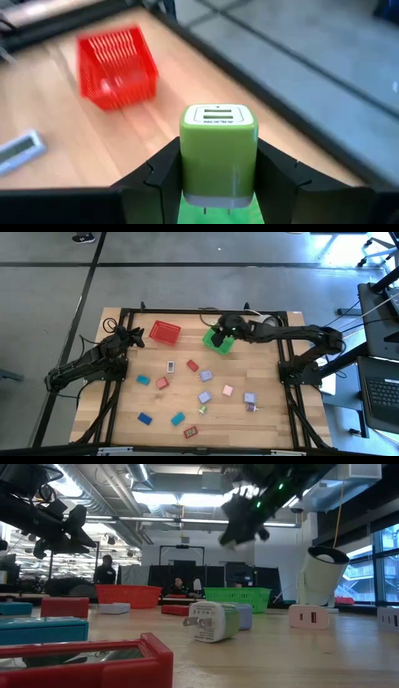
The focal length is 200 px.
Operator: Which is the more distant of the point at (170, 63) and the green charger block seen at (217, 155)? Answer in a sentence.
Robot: The point at (170, 63) is the farther one.
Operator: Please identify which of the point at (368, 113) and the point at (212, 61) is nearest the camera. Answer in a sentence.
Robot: That would be the point at (212, 61).
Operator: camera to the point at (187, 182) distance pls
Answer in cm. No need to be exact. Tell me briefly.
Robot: Depth: 9 cm.
